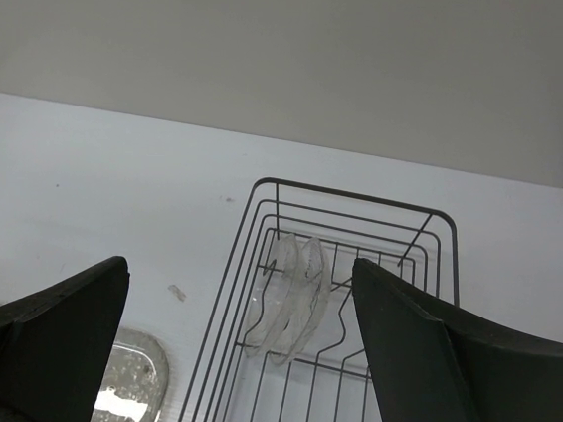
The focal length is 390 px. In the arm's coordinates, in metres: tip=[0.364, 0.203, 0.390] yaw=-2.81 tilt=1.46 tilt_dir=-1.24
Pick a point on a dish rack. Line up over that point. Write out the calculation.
Dish rack: pixel (309, 407)
Spot straight below the gripper: (262, 408)
Gap right in the image: about 0.055 m
Gap up in the image: about 0.001 m
Image right, in the arm's axes = (cos(yaw), sin(yaw)) = (cos(-2.81), sin(-2.81)) = (-0.946, -0.326)
Image up, in the arm's axes = (-sin(yaw), cos(yaw)) = (0.326, -0.946)
Move = gap right * image right + gap up * image up = 0.055 * (-0.946, -0.326) + 0.001 * (0.326, -0.946) = (-0.052, -0.019) m
Goal = tip + move = (0.364, 0.203) + (-0.052, -0.019) = (0.312, 0.184) m
Length of the move = sqrt((-0.052)^2 + (-0.019)^2) = 0.055 m
Lined up before the move (within 0.02 m)? 0.055 >= 0.02, so no
